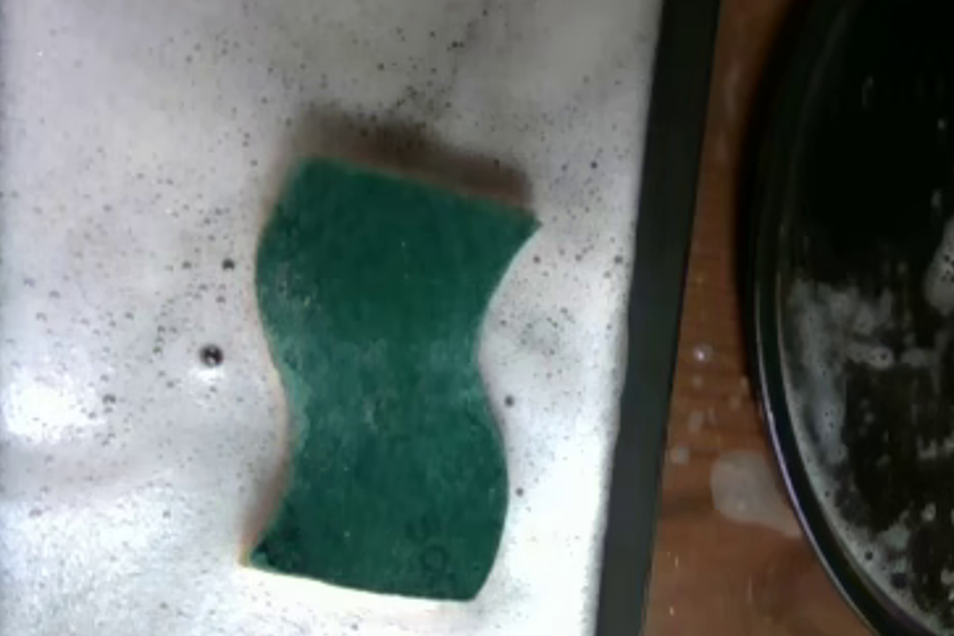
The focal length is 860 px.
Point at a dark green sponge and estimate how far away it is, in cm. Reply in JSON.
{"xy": [385, 248], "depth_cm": 23.4}
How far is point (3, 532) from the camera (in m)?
0.227
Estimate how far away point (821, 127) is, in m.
0.275
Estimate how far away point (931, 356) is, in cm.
30.2
